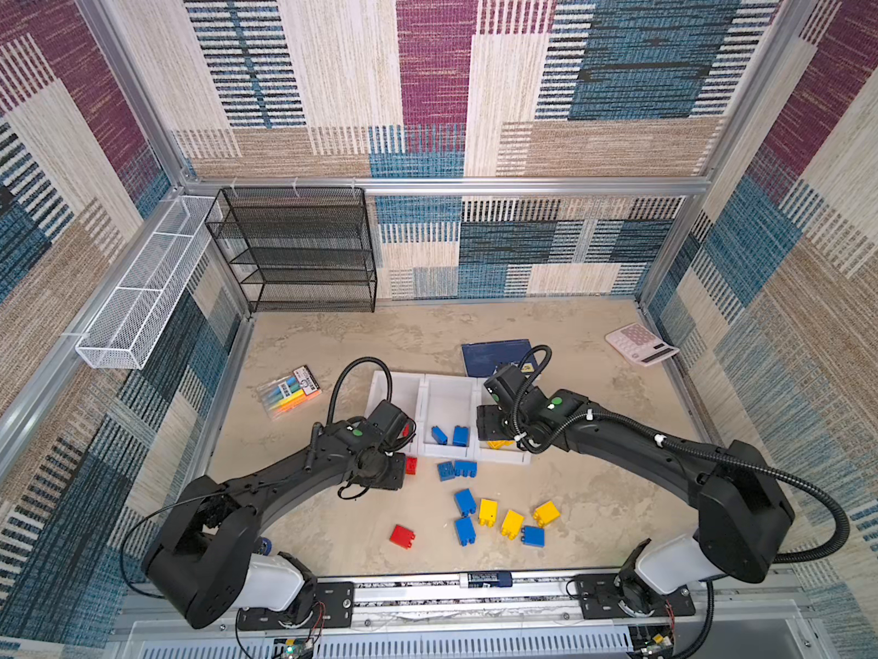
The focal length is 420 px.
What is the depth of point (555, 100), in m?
0.836
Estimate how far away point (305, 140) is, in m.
0.885
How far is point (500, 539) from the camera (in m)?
0.815
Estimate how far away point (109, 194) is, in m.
0.745
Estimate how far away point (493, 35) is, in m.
0.744
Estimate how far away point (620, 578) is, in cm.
69.3
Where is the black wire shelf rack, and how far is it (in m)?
(285, 248), 1.112 m
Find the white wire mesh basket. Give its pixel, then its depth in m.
(122, 330), 0.718 m
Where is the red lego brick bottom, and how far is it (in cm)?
(404, 536), 81.8 cm
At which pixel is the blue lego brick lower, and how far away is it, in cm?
(466, 534), 80.6 cm
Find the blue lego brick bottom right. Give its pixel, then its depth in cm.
(535, 536), 81.7 cm
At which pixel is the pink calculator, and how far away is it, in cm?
(646, 348), 108.8 cm
